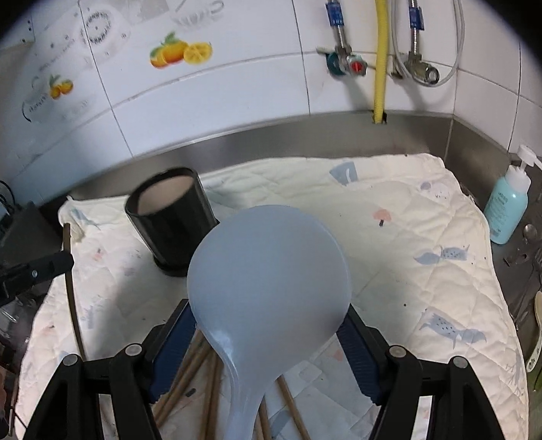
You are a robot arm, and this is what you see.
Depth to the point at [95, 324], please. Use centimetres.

24.9

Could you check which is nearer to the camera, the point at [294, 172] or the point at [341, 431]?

point at [341, 431]

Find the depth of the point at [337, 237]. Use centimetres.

30.6

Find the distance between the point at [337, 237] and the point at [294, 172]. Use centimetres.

13.7

